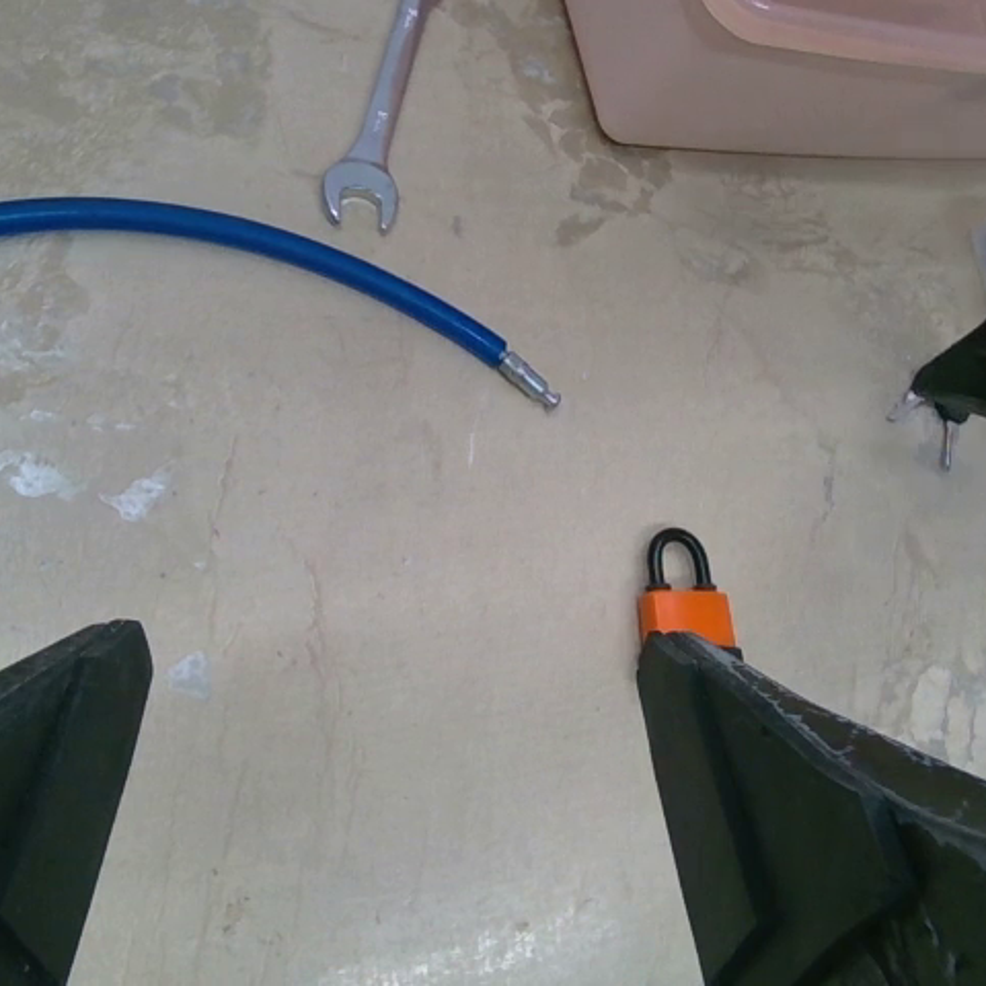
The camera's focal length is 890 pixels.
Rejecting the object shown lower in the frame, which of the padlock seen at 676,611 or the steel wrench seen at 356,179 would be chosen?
The steel wrench
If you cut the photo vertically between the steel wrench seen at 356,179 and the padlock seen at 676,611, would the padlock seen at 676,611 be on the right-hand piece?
Yes
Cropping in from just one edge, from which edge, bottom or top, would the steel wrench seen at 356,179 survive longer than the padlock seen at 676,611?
Bottom
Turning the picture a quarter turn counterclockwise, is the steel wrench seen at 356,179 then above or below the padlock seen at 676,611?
Below
